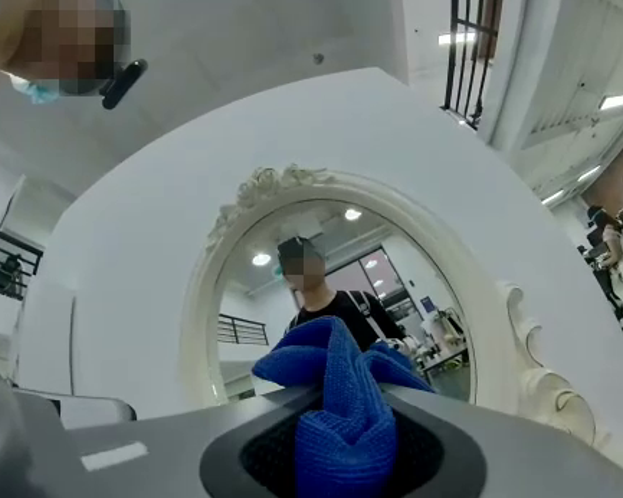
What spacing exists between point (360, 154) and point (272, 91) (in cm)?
63.8

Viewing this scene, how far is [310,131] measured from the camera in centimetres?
57.4

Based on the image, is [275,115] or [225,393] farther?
[275,115]

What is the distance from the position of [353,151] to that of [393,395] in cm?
49.9

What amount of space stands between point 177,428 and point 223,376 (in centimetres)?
42.0

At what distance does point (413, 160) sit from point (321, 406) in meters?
0.47

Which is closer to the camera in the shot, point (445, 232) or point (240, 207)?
point (445, 232)

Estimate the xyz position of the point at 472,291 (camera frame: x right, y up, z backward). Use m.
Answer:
(0.224, -0.056, -0.249)

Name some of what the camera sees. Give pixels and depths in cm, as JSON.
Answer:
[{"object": "bunched blue woven cloth", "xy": [344, 454], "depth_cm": 5.1}]

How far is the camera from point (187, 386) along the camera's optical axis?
1.100ft

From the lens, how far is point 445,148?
41.0 cm

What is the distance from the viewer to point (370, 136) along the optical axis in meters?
0.49

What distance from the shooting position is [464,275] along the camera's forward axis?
261 mm

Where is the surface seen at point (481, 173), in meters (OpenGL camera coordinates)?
(0.336, 0.163, -0.354)

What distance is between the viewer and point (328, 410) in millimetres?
71

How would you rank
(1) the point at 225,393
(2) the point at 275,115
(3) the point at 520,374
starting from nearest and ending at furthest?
(3) the point at 520,374, (1) the point at 225,393, (2) the point at 275,115

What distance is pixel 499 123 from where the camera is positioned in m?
1.73

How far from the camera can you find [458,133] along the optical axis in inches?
16.72
